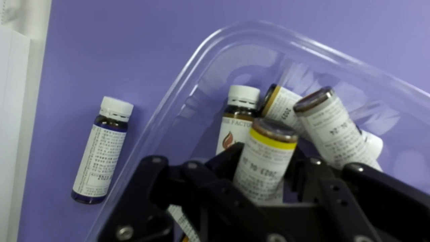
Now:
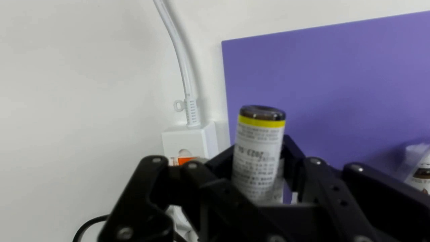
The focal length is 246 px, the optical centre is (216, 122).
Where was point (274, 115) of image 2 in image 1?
moved
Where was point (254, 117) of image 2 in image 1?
moved
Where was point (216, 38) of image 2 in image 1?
out of view
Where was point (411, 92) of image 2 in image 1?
[243, 34]
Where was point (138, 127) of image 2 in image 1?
out of view
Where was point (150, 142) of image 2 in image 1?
out of view
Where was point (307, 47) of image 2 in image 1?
out of view
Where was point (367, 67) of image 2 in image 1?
out of view
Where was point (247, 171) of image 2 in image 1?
moved
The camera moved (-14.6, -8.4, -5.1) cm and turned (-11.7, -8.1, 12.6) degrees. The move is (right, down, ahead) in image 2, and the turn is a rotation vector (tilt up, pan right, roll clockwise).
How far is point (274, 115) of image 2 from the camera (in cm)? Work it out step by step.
In image 1: it moved, so can't triangulate
Estimated depth ≈ 12.5 cm
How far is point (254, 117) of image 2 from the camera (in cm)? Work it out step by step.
In image 1: it moved, so can't triangulate
Estimated depth ≈ 12.6 cm
